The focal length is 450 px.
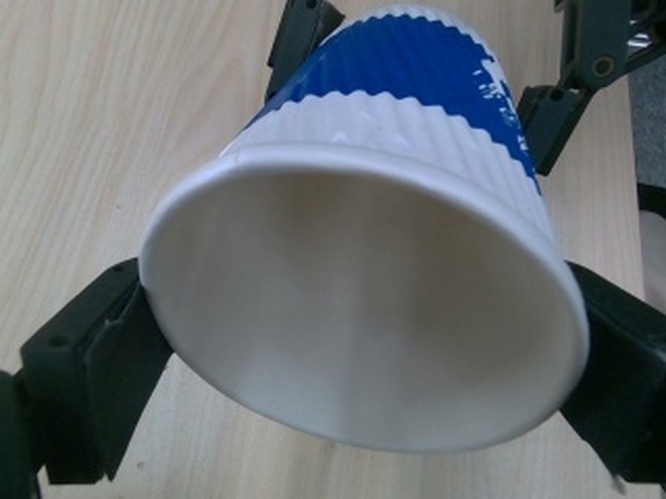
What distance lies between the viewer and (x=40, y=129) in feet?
0.795

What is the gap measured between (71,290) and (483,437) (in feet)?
0.676

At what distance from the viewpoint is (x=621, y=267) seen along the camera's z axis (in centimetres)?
25.1

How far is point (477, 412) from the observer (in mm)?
89

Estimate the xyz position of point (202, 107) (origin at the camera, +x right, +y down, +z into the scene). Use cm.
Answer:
(-7.6, -8.3, 25.7)

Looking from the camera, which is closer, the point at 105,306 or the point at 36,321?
the point at 105,306

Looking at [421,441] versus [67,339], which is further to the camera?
[421,441]

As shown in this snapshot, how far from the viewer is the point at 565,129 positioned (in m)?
0.134

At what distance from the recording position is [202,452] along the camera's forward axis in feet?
0.656

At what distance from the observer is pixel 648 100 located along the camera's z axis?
3.872 ft

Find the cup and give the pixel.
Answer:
(365, 281)

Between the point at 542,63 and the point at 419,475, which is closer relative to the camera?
the point at 419,475

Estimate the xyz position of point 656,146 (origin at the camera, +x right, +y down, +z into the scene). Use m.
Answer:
(0.772, -0.247, 1.138)

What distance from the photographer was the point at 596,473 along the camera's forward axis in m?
0.215

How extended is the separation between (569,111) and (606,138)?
17.7cm

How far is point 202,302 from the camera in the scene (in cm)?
9.2

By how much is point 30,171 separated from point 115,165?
0.152 feet

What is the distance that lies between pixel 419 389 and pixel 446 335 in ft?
0.042
